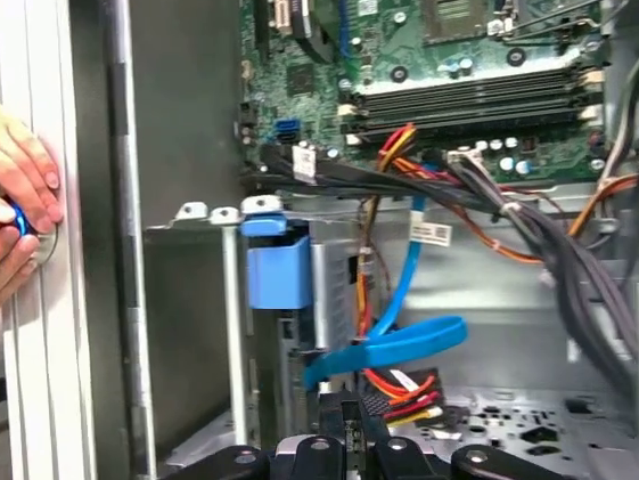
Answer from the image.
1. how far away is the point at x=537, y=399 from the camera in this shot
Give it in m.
0.302 m
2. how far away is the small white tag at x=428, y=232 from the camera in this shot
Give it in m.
0.268 m
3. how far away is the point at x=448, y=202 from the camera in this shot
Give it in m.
0.248 m
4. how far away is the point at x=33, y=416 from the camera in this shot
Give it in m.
0.445 m
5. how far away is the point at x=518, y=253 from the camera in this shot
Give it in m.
0.289 m
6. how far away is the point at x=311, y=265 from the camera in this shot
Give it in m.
0.198 m
